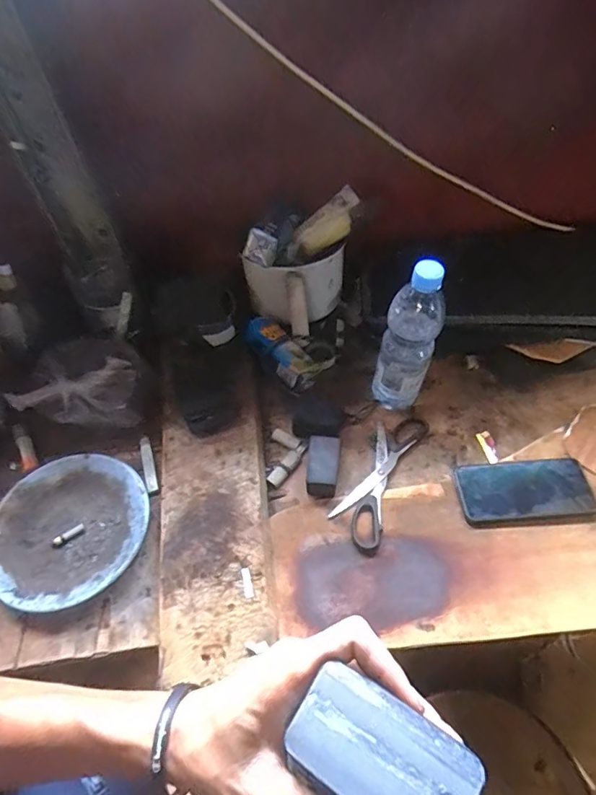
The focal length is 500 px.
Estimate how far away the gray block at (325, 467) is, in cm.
64.7
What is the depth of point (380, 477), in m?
0.65
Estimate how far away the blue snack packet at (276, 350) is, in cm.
74.6
